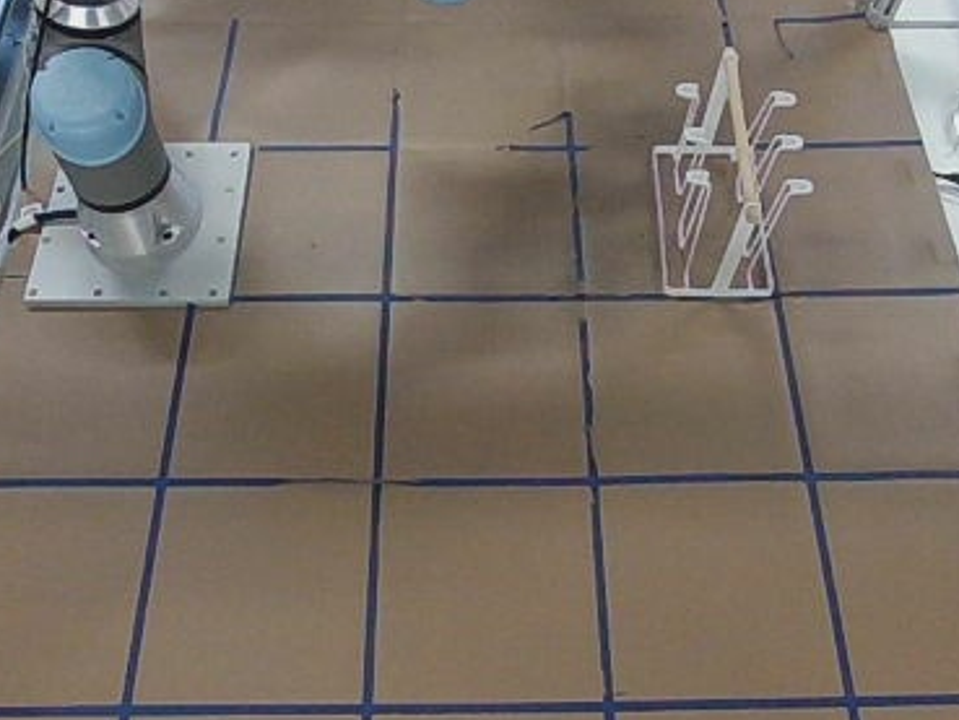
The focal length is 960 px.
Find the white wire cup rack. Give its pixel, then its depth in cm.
(718, 211), 123.2 cm
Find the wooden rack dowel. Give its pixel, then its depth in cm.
(747, 188), 103.1 cm
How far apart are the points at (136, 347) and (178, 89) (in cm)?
41.6
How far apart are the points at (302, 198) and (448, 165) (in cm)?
19.8
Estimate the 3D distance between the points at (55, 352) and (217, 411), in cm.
21.9
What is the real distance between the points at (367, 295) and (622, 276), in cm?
31.6
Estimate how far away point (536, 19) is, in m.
1.418
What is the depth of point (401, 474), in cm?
106.5
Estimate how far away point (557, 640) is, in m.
0.976
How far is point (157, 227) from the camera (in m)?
1.171
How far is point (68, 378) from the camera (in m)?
1.127
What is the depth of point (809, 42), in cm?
138.9
